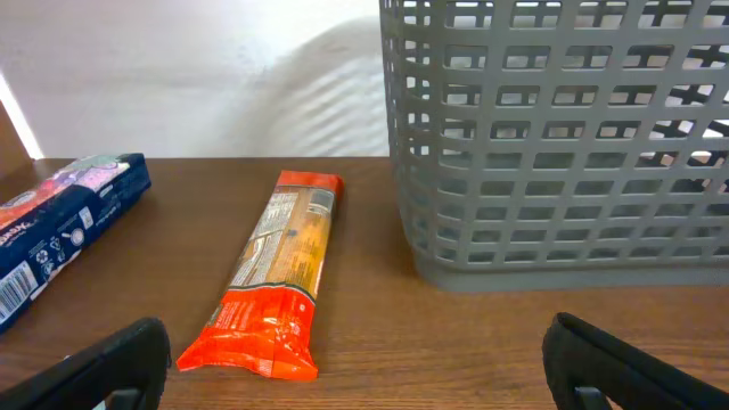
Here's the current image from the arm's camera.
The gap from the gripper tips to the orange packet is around 19.4 centimetres.
